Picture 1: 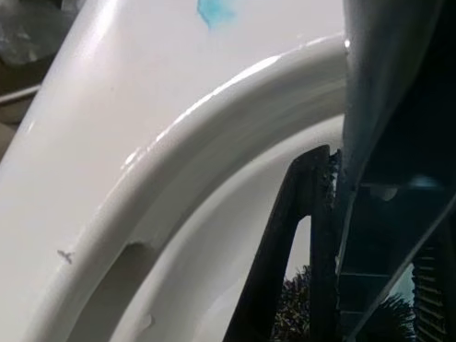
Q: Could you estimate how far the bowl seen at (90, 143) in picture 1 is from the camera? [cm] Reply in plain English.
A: The image puts the bowl seen at (90, 143) in picture 1 at a depth of 24.8 centimetres.
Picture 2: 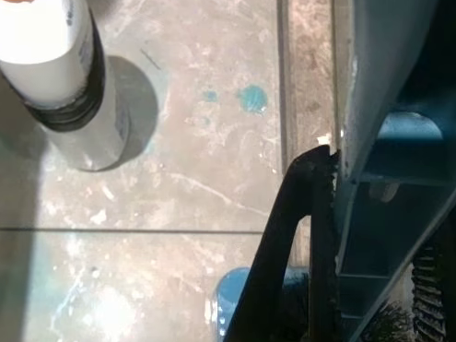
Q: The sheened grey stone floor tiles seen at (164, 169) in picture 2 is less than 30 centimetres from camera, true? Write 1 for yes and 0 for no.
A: 0
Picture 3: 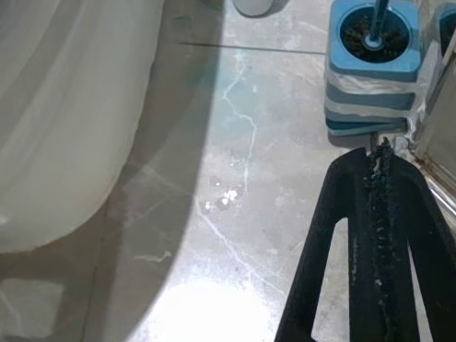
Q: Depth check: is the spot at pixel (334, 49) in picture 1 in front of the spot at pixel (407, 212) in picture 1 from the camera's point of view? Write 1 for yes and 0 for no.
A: 0
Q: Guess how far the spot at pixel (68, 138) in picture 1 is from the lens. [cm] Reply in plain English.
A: Relative to the camera, the spot at pixel (68, 138) in picture 1 sits at a depth of 25.0 centimetres.
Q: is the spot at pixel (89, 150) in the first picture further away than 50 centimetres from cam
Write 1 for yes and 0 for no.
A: 0
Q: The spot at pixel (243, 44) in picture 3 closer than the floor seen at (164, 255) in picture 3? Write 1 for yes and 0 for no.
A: 0
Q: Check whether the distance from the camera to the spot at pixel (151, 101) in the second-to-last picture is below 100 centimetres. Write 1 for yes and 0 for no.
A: 1
